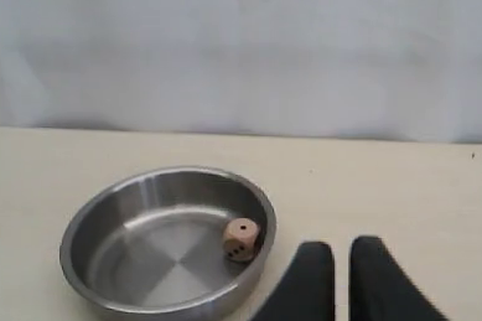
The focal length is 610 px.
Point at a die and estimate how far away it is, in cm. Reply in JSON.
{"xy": [239, 234], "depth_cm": 54.3}
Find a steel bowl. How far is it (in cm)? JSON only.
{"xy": [140, 249], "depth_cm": 56.5}
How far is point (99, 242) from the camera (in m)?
0.549
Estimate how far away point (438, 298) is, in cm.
52.5
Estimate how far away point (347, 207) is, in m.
0.622
